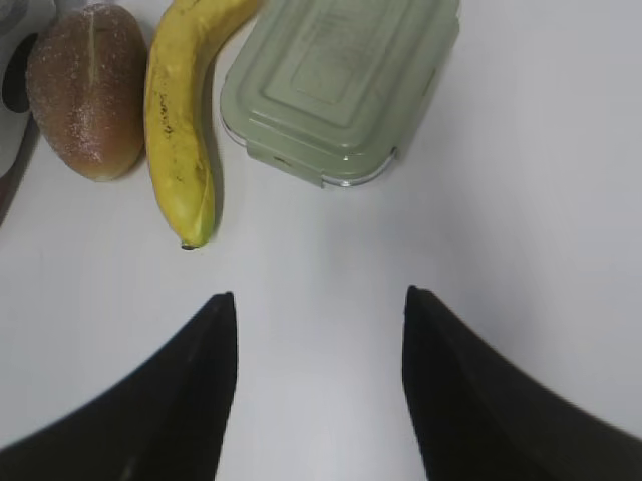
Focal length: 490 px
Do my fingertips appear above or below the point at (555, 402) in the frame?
above

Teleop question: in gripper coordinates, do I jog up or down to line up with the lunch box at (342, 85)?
up

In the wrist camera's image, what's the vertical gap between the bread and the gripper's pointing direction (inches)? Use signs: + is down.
-1.0

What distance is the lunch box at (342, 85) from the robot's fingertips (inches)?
6.7

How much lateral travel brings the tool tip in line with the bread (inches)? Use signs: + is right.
-5.0

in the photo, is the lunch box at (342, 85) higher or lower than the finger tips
higher

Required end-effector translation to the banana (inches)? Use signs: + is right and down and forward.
(-3.1, -0.3, 7.6)

